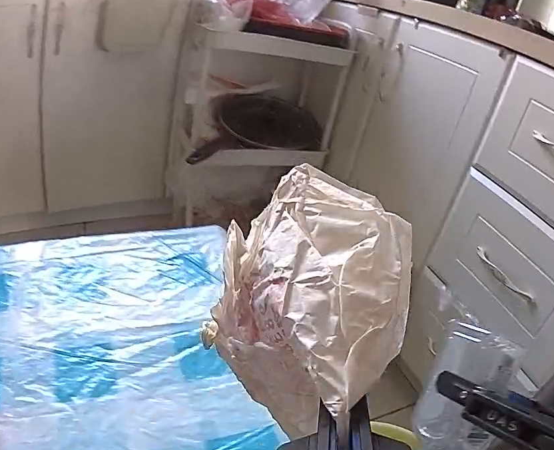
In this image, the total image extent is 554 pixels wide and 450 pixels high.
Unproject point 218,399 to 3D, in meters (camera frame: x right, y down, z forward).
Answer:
(-0.050, 0.136, 0.306)

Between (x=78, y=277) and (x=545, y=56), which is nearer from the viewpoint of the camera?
(x=78, y=277)

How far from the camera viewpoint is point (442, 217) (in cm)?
74.0

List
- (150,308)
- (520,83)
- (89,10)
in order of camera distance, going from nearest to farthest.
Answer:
(150,308)
(520,83)
(89,10)

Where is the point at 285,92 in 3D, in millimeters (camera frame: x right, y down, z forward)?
(15, -390, 1167)

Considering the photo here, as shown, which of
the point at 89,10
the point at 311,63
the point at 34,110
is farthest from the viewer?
the point at 311,63

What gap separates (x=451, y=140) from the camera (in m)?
0.711

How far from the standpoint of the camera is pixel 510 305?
23.15 inches

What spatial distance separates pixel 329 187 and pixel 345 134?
0.920m

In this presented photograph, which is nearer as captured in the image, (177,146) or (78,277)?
(78,277)

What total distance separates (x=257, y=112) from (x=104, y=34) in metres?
0.455

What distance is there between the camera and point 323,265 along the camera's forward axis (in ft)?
0.381

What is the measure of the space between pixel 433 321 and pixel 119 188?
3.021ft

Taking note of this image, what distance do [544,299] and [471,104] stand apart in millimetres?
361

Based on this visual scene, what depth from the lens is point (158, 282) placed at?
413mm

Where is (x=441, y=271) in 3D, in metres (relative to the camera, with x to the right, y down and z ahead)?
(0.313, 0.084, 0.740)

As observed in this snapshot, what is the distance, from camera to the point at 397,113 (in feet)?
2.759

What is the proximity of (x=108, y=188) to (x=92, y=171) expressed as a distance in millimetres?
75

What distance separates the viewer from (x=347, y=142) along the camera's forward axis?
101.8 cm

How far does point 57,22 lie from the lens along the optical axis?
32.35 inches

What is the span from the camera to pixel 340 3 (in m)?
0.997

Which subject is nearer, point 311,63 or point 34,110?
point 34,110

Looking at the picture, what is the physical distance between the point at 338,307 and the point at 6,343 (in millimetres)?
341
